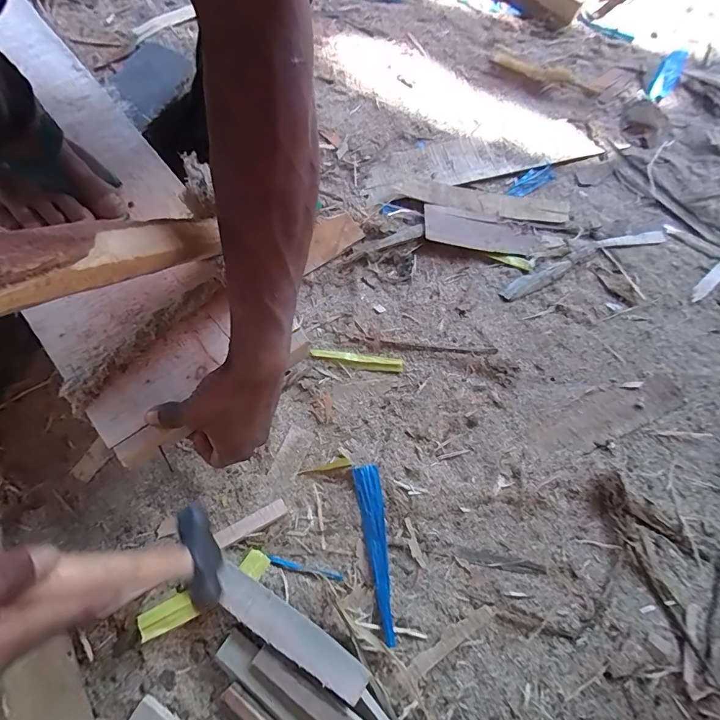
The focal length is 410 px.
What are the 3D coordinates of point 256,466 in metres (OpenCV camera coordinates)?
(-0.124, 0.127, 0.490)

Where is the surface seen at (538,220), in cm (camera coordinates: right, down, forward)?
(27.3, -21.3, 62.9)

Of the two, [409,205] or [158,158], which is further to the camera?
[409,205]

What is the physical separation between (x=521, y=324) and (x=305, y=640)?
0.45 meters

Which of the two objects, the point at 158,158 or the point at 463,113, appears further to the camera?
the point at 463,113

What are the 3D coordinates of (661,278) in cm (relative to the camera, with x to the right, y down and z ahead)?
(43.7, -11.8, 59.6)

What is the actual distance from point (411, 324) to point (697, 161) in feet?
1.91

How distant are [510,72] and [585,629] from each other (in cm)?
86.8

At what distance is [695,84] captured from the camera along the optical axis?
760 mm

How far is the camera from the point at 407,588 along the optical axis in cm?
44.6

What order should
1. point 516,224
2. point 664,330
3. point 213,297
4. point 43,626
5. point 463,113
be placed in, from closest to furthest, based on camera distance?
point 43,626 → point 213,297 → point 664,330 → point 516,224 → point 463,113

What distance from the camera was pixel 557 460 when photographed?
1.640ft

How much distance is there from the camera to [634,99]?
2.422 feet

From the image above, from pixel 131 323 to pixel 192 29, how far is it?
601 millimetres

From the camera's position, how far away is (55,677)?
0.37 m

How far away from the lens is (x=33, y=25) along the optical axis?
516 millimetres

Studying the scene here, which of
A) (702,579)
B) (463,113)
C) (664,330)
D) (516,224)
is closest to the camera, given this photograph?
(702,579)

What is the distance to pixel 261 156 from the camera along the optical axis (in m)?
0.26

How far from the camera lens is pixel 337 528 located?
1.524ft

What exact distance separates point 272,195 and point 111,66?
640 millimetres

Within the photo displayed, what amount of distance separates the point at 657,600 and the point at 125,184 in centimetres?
72.9

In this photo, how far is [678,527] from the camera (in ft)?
1.55

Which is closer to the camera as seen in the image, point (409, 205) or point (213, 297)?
point (213, 297)
